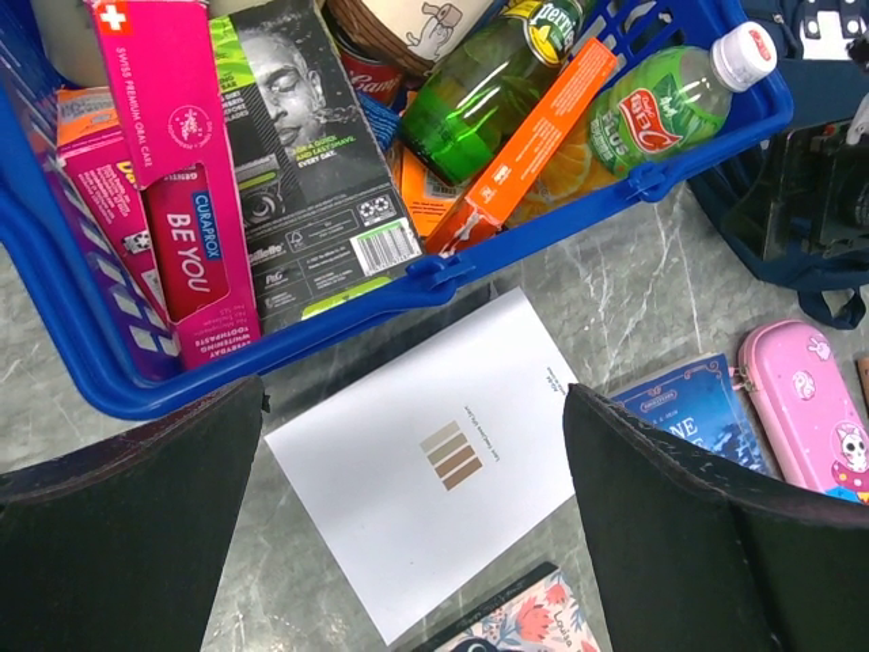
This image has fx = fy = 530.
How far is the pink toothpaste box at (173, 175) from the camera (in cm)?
19.8
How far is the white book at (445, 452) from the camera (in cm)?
36.6
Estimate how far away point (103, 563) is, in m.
0.078
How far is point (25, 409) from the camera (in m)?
0.342
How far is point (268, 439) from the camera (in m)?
0.340
